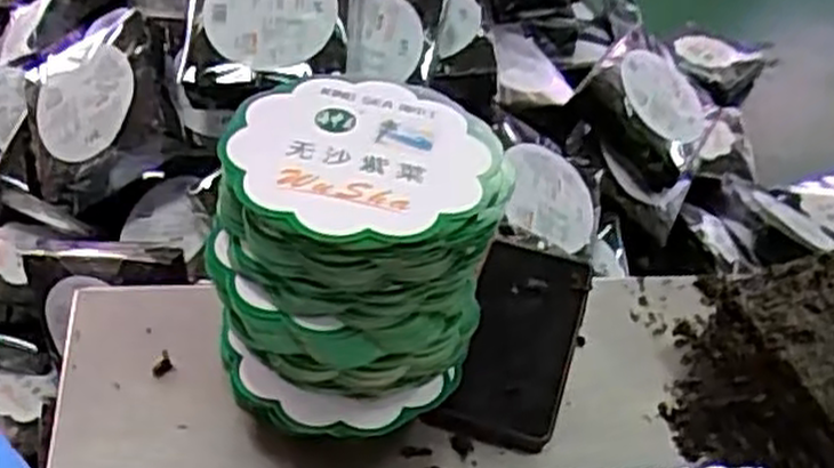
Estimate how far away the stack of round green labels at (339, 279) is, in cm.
49.3
